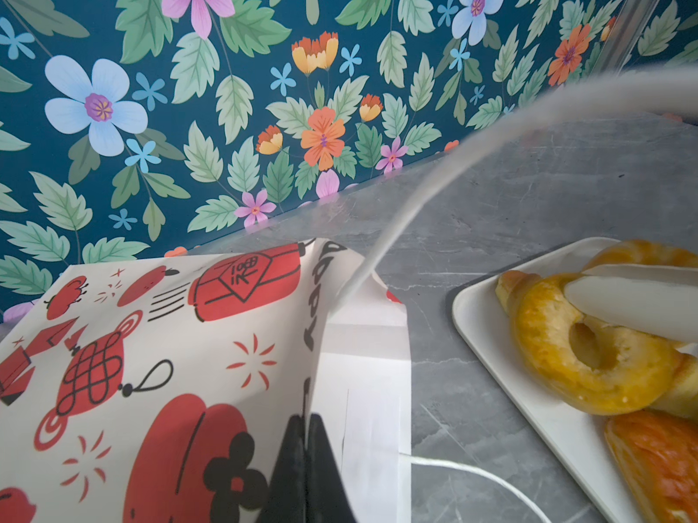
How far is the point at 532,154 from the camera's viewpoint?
51.3 centimetres

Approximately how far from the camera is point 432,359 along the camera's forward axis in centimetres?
28.1

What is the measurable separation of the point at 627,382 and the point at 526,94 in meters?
0.54

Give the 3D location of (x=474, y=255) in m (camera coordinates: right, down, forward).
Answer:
(0.144, -0.006, 0.368)

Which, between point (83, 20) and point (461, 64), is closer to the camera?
point (83, 20)

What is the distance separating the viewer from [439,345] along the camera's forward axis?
0.955 feet

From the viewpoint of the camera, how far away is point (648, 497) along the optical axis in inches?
8.20

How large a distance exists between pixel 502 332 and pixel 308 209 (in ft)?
0.93

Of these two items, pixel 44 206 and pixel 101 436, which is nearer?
pixel 101 436

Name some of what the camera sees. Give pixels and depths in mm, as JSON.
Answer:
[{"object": "paper bag", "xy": [178, 362], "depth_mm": 130}]

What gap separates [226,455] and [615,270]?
26.4 cm

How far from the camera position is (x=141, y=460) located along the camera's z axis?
0.11 metres

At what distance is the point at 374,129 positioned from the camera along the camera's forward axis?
461 mm

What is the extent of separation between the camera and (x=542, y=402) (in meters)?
0.26

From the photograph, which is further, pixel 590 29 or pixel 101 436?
pixel 590 29

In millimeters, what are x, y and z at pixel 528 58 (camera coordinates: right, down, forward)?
(295, -320, 543)

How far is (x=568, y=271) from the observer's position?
1.131 ft

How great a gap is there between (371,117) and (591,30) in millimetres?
449
